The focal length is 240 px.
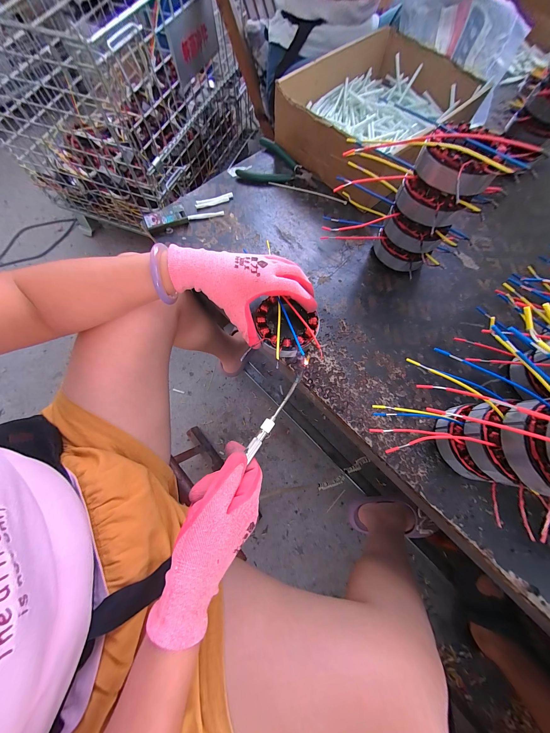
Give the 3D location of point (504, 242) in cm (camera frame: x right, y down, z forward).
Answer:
(40.9, -22.1, 43.5)

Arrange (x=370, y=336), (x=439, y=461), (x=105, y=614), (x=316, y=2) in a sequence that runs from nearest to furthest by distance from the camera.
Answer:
(x=105, y=614) < (x=439, y=461) < (x=370, y=336) < (x=316, y=2)

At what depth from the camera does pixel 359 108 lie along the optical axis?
1.528 ft

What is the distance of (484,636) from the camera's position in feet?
1.664

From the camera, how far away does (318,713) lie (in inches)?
8.66

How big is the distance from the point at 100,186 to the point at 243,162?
28.58 inches

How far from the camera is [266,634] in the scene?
0.266 metres

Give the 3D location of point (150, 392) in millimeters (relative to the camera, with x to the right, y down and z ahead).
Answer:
(-194, 40, 381)

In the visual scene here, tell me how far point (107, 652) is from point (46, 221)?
1.614 m

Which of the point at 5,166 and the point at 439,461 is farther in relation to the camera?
the point at 5,166

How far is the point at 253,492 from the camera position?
0.239m

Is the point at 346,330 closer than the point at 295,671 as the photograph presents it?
No

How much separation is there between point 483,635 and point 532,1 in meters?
1.453

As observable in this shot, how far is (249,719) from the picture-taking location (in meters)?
0.234

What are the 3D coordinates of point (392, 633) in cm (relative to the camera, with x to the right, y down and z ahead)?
(12.6, 28.6, 26.1)

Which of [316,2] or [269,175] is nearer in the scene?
[269,175]

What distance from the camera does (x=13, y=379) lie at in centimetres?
90.4

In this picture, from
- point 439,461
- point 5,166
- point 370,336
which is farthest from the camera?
point 5,166

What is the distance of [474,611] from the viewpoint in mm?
531

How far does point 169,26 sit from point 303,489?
1.340 m

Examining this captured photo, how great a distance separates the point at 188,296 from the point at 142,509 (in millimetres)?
311

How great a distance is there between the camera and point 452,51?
0.473m

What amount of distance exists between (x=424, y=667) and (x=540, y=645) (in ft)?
1.545
